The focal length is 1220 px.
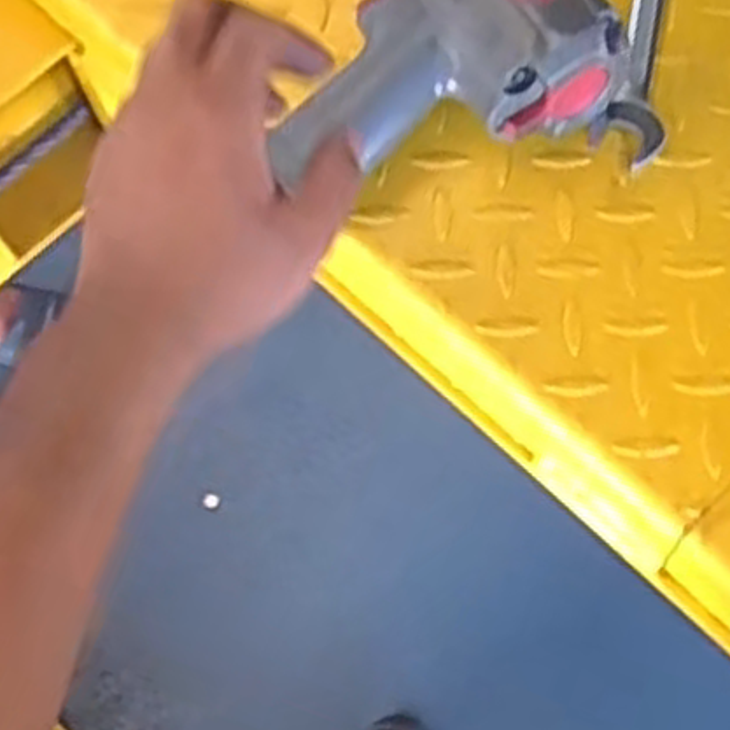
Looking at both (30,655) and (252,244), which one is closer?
(30,655)

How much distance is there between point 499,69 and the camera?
1.873ft

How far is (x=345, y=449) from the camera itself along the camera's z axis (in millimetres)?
1557

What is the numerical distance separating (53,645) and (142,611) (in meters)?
1.14

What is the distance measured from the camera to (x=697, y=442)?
21.58 inches

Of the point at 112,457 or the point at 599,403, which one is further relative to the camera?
the point at 599,403

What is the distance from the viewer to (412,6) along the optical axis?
0.61 m

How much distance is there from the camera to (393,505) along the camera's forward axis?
1541 mm

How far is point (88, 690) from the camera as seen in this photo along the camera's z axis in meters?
1.49

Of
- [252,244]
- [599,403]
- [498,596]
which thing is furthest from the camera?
[498,596]

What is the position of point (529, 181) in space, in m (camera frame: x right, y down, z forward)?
(0.082, -0.091, 0.609)

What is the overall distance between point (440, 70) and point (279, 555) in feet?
3.40

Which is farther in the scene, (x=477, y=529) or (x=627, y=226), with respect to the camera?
(x=477, y=529)

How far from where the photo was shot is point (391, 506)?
5.057ft

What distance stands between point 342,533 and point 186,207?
112.7cm

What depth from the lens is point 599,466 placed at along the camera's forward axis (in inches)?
21.60

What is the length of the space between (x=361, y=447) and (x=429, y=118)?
3.130 ft

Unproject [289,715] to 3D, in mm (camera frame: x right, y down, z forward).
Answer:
(-93, 436, 1512)

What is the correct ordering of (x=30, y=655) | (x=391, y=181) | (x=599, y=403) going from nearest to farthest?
(x=30, y=655), (x=599, y=403), (x=391, y=181)

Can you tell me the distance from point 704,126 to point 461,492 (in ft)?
3.14

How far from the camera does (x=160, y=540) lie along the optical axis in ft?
5.05

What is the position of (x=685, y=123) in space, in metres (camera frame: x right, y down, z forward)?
(0.162, -0.122, 0.615)

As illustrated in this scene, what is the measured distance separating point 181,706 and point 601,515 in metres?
1.04
